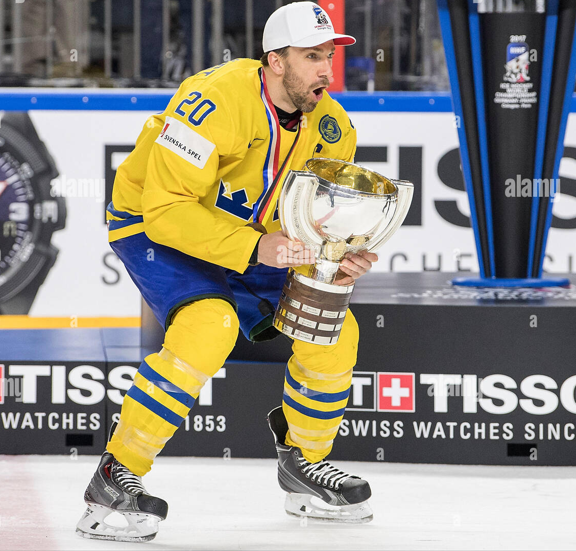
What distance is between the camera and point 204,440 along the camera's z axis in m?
5.88

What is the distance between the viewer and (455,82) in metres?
6.59

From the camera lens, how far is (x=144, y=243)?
15.1 feet

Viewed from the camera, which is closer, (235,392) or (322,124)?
(322,124)

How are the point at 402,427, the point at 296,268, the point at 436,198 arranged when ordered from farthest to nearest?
the point at 436,198 > the point at 402,427 > the point at 296,268

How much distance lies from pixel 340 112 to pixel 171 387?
40.8 inches

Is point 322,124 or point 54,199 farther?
point 54,199

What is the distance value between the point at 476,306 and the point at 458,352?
0.14 m

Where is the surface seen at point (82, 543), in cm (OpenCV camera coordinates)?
(-43, 57, 415)

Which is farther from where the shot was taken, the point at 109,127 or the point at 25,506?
the point at 109,127

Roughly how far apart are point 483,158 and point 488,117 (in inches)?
5.6

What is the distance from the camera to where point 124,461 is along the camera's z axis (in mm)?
4280

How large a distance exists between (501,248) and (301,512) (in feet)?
7.26

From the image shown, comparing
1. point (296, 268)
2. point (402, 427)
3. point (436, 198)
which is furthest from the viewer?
point (436, 198)

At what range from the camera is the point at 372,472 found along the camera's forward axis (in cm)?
558

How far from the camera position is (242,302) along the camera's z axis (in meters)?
4.81

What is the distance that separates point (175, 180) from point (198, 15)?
725 cm

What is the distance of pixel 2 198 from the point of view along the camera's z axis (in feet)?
31.4

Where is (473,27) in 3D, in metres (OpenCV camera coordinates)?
(0.62, -0.82, 6.50)

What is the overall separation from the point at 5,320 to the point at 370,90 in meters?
2.62

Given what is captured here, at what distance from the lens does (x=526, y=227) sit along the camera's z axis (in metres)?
6.66

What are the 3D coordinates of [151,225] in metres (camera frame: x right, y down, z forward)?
(-0.30, -0.11, 4.32)

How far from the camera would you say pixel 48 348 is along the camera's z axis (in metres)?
6.34
